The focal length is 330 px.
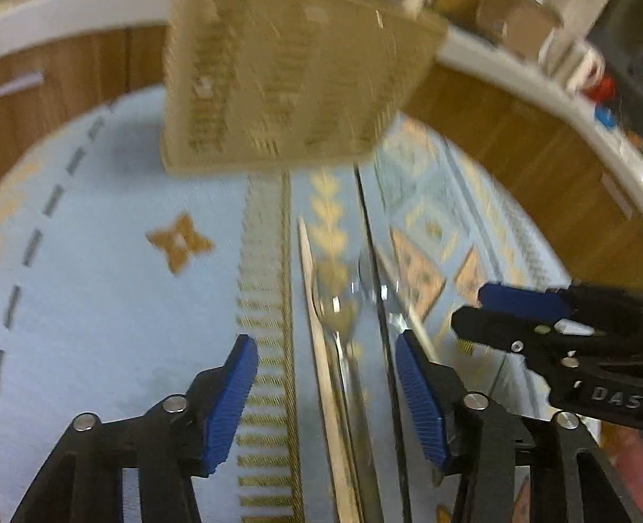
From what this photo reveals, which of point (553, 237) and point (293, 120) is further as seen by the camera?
point (553, 237)

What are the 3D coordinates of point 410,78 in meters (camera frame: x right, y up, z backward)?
(0.067, 0.139, -0.212)

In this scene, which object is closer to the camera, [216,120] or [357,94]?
[216,120]

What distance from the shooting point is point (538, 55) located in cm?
70.9

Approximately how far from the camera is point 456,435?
6.8 centimetres

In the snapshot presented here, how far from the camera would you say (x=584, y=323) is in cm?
14.5

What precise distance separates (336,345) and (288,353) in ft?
0.097

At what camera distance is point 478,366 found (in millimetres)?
206

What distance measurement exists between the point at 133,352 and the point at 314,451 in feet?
0.350

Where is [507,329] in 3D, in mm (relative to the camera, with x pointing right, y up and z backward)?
(87, -32, -133)

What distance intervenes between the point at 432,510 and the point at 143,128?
346 mm

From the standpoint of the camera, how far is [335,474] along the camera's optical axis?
14.2 centimetres

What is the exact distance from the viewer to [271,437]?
0.145 metres

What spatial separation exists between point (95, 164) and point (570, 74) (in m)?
1.275

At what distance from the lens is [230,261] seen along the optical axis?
0.191 metres

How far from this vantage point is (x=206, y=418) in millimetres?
72

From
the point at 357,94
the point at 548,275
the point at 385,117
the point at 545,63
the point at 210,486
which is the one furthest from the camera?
the point at 545,63

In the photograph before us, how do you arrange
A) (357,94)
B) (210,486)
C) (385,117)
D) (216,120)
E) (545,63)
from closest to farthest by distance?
(210,486) → (216,120) → (357,94) → (385,117) → (545,63)

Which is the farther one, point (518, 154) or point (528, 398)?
point (518, 154)

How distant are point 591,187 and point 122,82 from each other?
1089mm

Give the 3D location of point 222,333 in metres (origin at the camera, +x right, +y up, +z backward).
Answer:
(-0.053, -0.039, -0.167)

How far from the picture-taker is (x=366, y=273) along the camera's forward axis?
0.718 ft

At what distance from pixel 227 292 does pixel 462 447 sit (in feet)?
0.487
